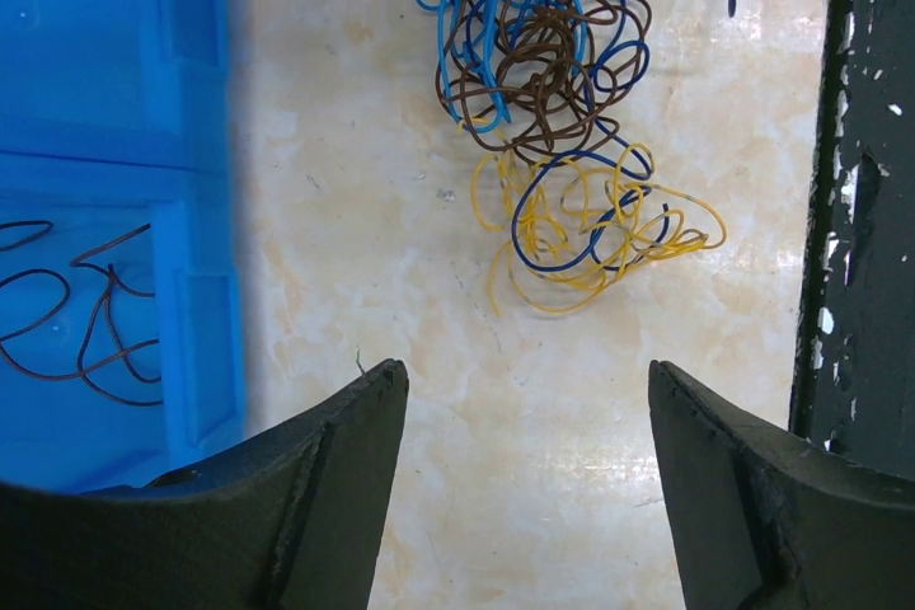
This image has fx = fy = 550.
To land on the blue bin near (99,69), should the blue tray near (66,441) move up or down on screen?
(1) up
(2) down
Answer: 1
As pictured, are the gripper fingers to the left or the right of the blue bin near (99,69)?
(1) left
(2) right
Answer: 2
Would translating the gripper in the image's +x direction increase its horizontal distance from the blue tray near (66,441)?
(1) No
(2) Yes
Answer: 2
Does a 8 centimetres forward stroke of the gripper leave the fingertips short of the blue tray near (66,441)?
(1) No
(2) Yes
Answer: 1
